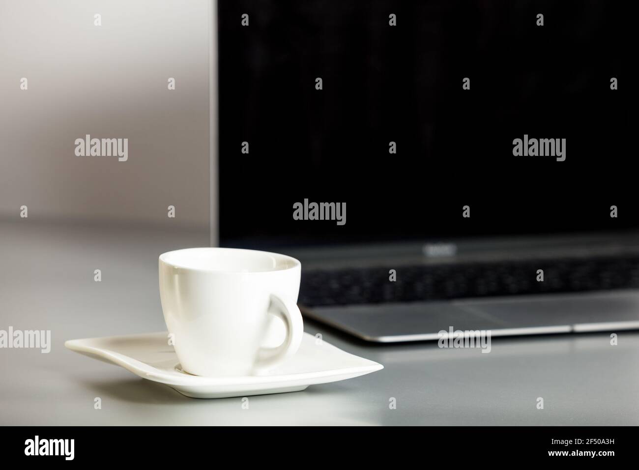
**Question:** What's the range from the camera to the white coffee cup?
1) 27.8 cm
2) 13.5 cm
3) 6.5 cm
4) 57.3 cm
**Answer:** 4) 57.3 cm

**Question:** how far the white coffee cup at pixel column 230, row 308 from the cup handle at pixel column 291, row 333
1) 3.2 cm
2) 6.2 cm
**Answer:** 1) 3.2 cm

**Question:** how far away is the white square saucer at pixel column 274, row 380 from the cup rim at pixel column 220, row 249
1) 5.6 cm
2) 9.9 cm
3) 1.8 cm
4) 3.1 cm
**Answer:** 2) 9.9 cm

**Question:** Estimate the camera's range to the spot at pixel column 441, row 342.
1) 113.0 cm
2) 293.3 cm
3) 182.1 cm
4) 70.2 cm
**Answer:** 4) 70.2 cm

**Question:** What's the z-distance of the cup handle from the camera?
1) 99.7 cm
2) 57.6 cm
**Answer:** 2) 57.6 cm

